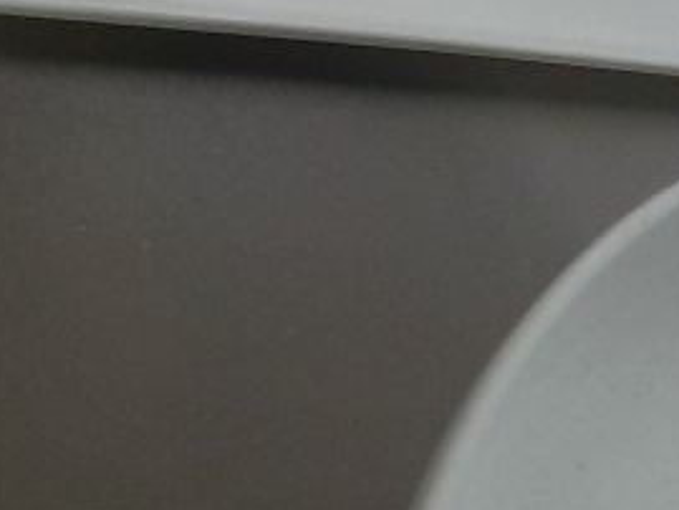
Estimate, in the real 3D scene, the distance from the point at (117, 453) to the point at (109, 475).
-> 0.5 cm.
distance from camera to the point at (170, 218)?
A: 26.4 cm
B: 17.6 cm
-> A: 26.4 cm
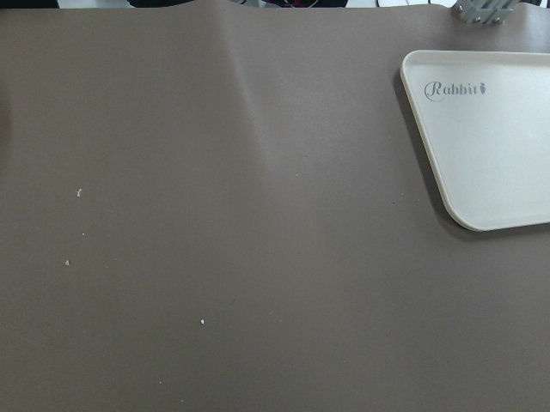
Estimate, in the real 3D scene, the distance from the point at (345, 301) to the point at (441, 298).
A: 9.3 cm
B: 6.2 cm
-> A: 9.3 cm
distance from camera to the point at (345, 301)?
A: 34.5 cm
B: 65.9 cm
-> A: 34.5 cm
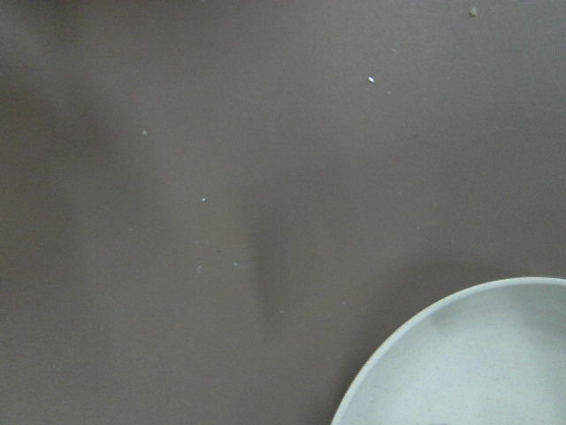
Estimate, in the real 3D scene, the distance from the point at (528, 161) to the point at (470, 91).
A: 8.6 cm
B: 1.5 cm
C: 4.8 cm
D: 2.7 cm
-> C: 4.8 cm
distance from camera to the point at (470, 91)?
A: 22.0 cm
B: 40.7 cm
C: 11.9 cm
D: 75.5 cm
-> A: 22.0 cm
